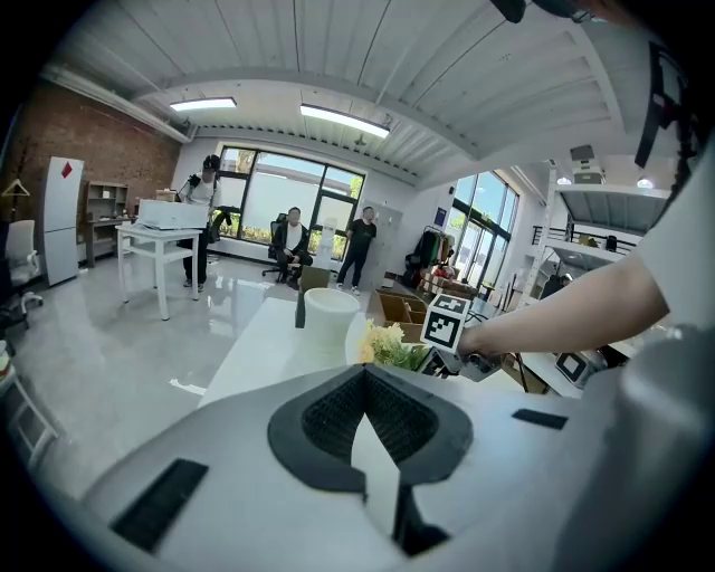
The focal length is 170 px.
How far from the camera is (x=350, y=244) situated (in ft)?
9.810

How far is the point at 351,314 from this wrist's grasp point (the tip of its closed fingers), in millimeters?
64

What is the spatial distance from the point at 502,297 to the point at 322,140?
6.566m

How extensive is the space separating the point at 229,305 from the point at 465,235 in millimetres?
5643

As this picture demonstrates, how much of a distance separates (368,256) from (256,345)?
3178 mm

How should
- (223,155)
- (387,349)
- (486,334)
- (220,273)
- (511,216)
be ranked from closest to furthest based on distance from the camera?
(486,334) → (387,349) → (220,273) → (223,155) → (511,216)

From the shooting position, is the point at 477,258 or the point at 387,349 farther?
the point at 477,258

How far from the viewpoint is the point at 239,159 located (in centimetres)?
274.2

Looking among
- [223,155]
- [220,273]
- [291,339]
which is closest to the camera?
[291,339]

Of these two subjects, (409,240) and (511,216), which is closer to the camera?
(409,240)

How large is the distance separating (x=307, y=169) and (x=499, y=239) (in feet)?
20.835

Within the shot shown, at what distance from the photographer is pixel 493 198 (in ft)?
13.983

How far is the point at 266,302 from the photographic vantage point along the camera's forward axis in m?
0.506

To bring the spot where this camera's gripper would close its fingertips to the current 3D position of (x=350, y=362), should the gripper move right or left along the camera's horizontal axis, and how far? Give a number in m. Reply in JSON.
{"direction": "left", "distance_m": 0.032}

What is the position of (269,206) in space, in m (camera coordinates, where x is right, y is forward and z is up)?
(-1.995, 3.240, 1.691)

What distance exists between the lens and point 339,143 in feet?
9.226

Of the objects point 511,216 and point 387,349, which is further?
point 511,216

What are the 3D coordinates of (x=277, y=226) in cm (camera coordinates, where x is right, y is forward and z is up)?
(-140.1, 258.7, 96.0)

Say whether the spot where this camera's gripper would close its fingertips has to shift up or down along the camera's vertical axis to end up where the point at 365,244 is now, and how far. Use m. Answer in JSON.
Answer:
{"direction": "up", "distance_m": 0.757}

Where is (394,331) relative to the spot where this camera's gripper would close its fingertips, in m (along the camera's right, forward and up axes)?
(0.068, 0.252, -0.054)

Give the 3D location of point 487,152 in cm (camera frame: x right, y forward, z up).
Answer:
(175.5, 164.3, 181.4)

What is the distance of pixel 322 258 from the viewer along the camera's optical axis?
324.2 cm

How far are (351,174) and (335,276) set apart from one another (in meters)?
2.357

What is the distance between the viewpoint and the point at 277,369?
0.283 m

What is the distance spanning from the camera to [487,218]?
442.0 centimetres

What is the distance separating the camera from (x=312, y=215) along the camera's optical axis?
3.512m

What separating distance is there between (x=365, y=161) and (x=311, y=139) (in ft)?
4.068
